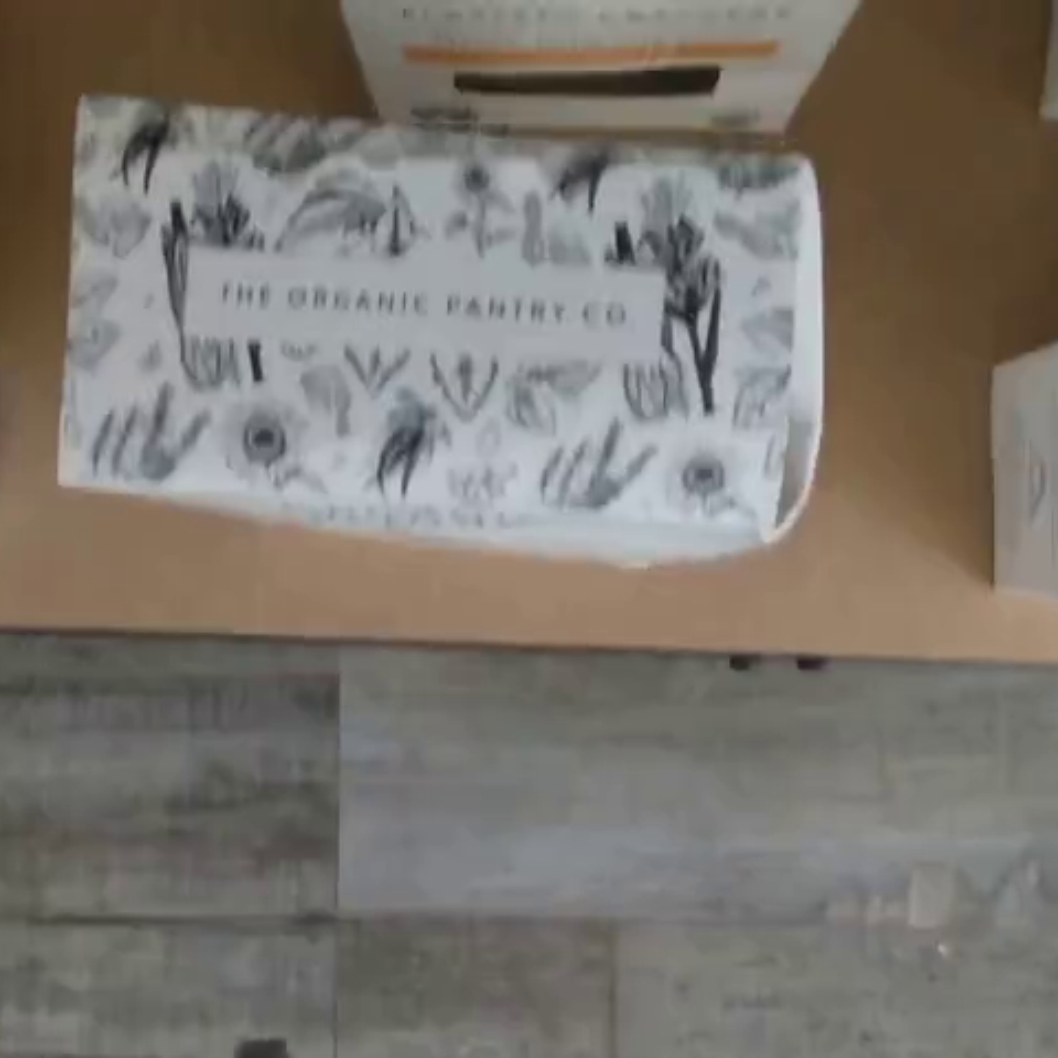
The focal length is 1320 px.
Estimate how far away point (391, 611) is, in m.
0.40
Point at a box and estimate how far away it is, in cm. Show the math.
Location: (519, 65)
Endpoints: (364, 66), (821, 66)
Apparent size = 821 - 364 = 457 px
Physical size ~ 11.6 cm
Depth = focal length * physical size / apparent size = 1320 * 11.6 / 457 = 33.5 cm
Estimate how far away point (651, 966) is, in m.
0.46
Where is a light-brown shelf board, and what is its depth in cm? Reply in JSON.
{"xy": [951, 186], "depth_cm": 38.9}
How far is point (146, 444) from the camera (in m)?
0.22
